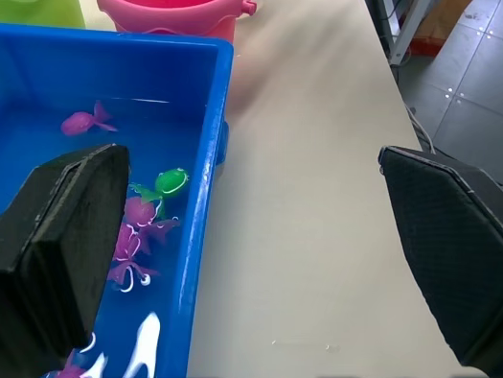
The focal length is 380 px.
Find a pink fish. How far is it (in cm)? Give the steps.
Pixel: (81, 121)
Opposite edges: (65, 120), (109, 115)
Size in the image = sqrt((109 - 65)^2 + (120 - 115)^2) = 44 px
Real size: about 3.3 cm
Distance = focal length * real size / size in the image = 380 * 3.3 / 44 = 28.5 cm
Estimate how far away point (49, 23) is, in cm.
30.1
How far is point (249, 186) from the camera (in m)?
0.27
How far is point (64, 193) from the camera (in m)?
0.07
